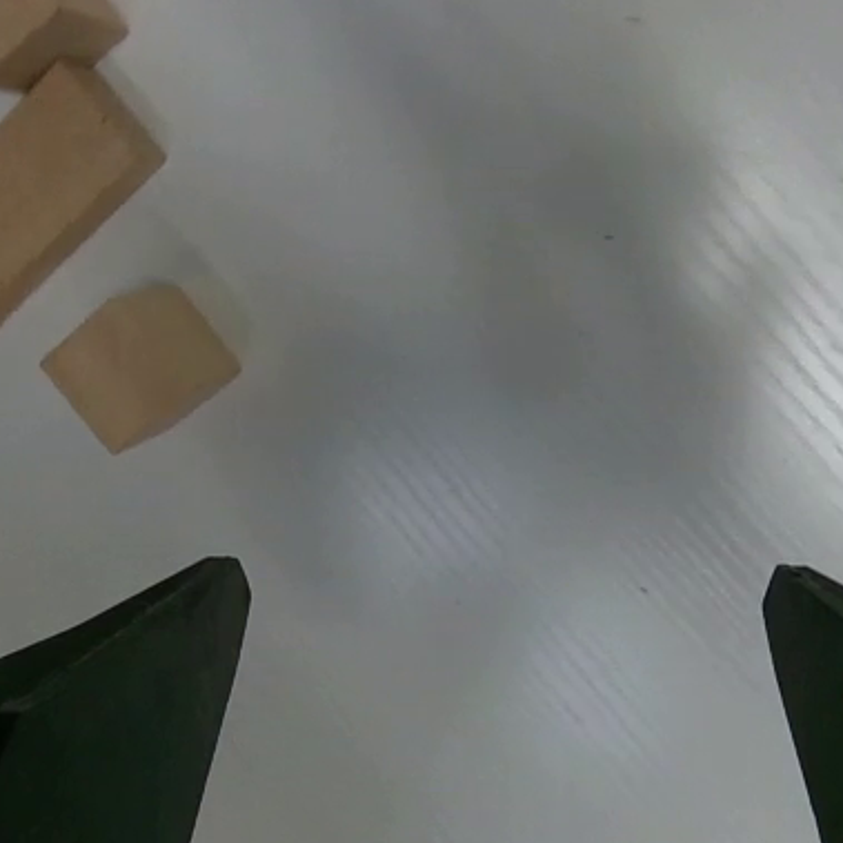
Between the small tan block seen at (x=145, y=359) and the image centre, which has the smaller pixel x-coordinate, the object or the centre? The object
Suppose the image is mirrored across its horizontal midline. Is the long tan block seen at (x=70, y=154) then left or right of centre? Left
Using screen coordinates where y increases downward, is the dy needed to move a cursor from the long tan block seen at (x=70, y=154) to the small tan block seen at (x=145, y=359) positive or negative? Positive
